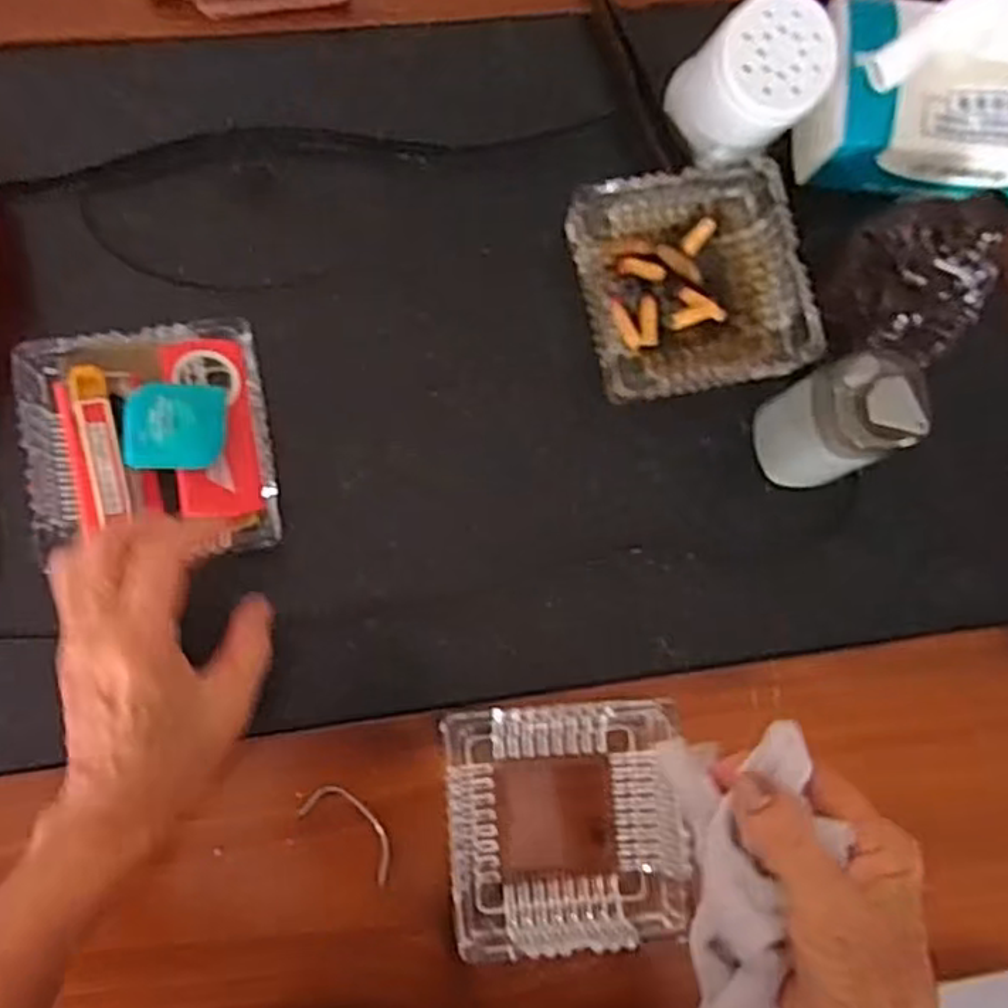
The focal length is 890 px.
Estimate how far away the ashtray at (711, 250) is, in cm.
50.5
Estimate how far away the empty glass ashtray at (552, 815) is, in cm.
46.3
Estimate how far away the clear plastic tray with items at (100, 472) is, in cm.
45.5
